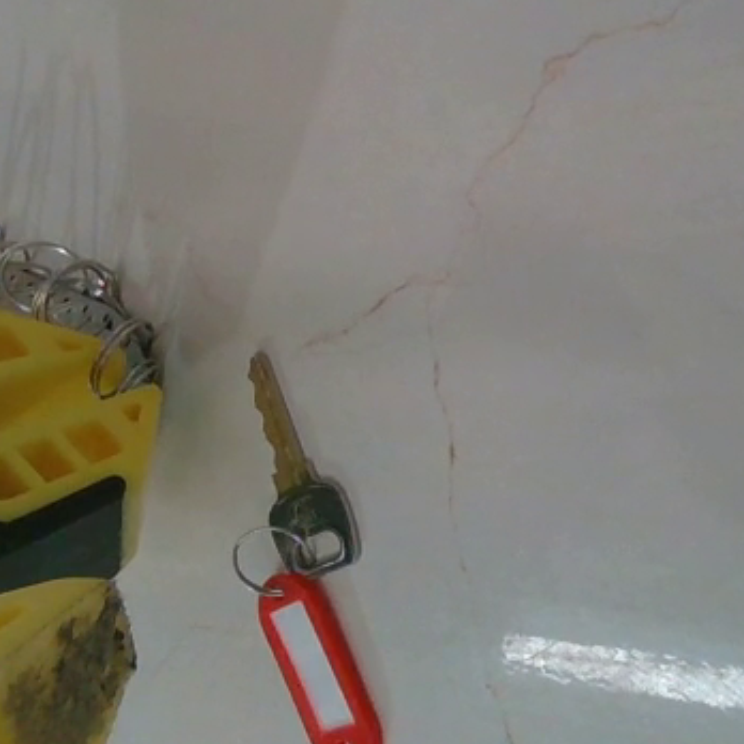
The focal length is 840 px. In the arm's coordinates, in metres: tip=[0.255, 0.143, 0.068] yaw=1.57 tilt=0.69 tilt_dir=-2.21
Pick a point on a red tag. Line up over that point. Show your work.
Red tag: at (319, 672)
Spot straight below the gripper: (686, 502)
Offset right in the picture ≈ -0.085 m
Offset up in the picture ≈ -0.053 m
Picture right, in the arm's axes = (cos(yaw), sin(yaw)) = (cos(1.57), sin(1.57)) = (0.001, 1.000)
Picture up, in the arm's axes = (-sin(yaw), cos(yaw)) = (-1.000, 0.001)
Move = offset right · picture right + offset up · picture up = -0.085 · (0.001, 1.000) + (-0.053) · (-1.000, 0.001) = (0.053, -0.085) m
Goal = tip + move = (0.255, 0.143) + (0.053, -0.085) = (0.308, 0.058) m
Distance to move = √(0.053² + (-0.085)²) = 0.100 m
Lined up before the move (within 0.02 m)? 0.100 ≥ 0.02, so no
